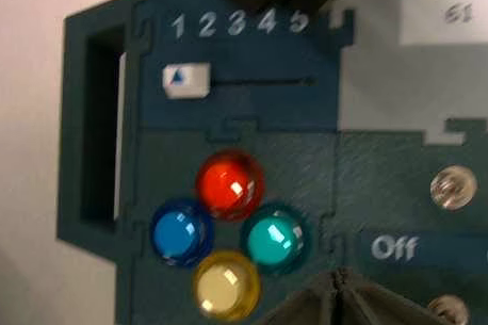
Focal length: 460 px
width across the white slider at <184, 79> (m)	0.02
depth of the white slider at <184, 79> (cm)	20
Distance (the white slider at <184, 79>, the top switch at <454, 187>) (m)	0.13
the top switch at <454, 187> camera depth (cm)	19
